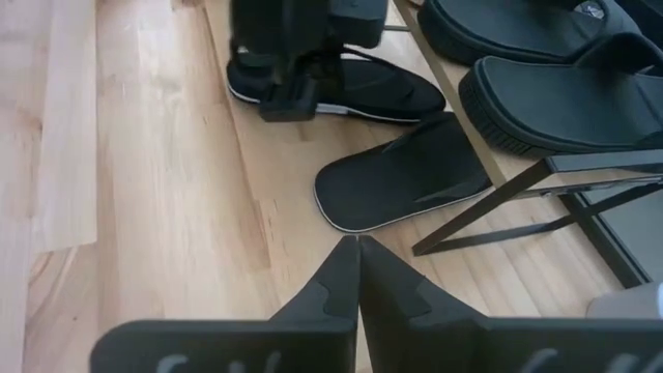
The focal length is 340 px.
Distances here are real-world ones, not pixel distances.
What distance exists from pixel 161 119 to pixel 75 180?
10.3 cm

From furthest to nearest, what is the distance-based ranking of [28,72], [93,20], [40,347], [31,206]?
[93,20]
[28,72]
[31,206]
[40,347]

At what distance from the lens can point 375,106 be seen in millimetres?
412

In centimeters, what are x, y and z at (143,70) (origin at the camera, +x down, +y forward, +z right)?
(-14.0, 40.1, -22.2)

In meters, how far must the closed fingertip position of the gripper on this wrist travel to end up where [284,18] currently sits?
0.151

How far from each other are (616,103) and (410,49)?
1.119 ft

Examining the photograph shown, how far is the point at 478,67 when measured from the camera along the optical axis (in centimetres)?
24.0

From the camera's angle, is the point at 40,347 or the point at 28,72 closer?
the point at 40,347

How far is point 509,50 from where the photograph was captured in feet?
0.877

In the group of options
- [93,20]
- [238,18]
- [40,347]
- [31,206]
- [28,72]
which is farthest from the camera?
[93,20]

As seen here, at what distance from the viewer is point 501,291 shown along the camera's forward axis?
34.6cm

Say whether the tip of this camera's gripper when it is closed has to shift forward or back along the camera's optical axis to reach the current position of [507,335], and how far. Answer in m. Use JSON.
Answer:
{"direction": "back", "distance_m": 0.073}

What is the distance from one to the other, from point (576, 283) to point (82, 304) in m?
0.479

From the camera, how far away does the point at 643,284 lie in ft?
1.080

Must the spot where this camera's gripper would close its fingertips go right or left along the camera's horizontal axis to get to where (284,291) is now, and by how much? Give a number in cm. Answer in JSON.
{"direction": "left", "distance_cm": 5.0}

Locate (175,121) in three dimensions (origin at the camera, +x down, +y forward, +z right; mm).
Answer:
(-73, 372, -170)

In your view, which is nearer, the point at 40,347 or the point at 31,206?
the point at 40,347

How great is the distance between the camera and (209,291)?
286mm

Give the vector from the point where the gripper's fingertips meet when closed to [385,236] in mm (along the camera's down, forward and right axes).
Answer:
(32, 242, 48)

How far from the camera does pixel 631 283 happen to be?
36.7 cm

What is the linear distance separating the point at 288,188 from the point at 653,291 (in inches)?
13.92

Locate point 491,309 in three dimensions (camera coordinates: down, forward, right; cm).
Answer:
(12.0, 33.3, 16.1)

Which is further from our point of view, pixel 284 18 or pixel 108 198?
pixel 108 198

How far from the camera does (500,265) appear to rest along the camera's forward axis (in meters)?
0.361

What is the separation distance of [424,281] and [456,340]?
0.099 feet

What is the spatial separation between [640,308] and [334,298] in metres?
0.379

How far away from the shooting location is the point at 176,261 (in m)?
0.294
